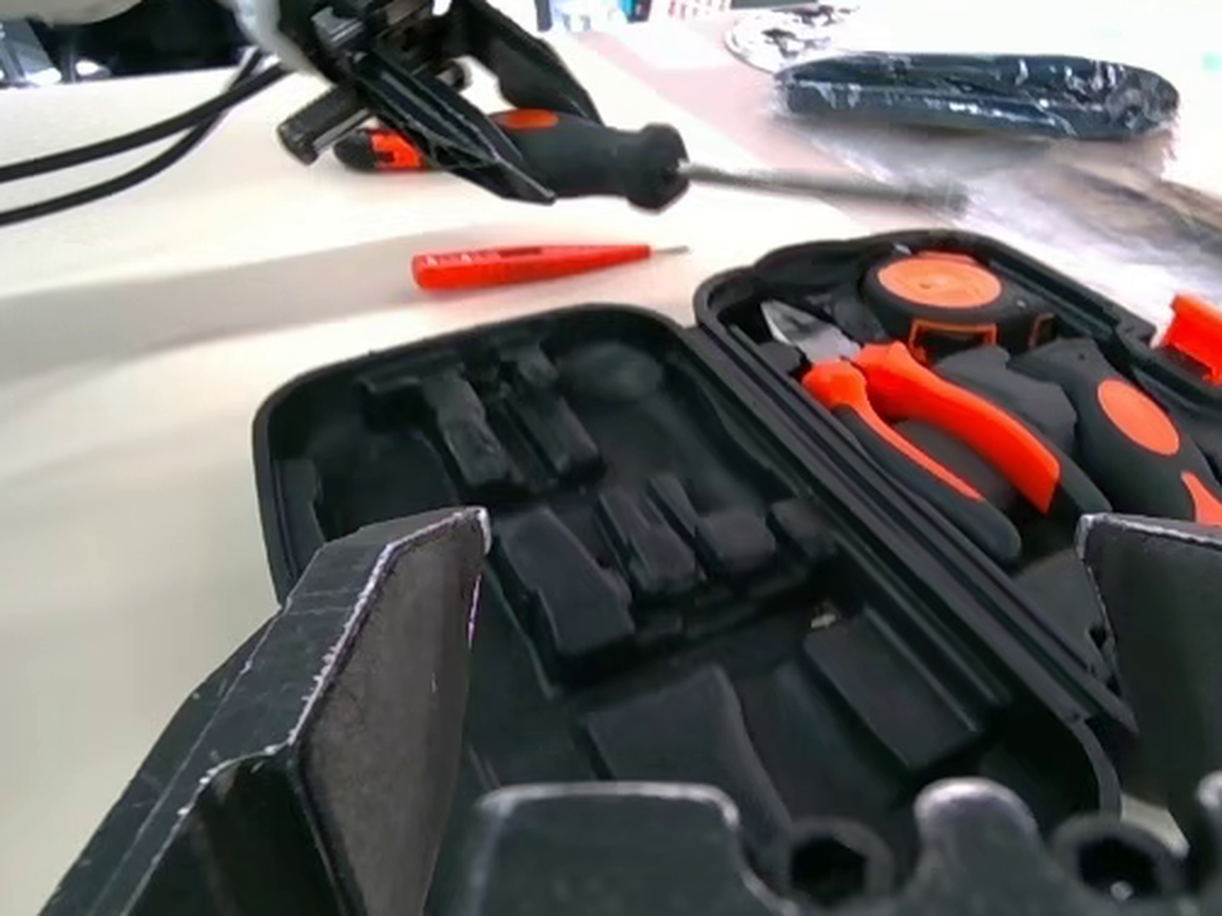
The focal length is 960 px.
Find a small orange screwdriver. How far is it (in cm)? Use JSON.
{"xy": [530, 258], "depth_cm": 40.9}
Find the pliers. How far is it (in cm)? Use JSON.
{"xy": [987, 428], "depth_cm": 29.2}
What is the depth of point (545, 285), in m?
0.412
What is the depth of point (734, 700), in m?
0.214
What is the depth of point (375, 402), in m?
0.305
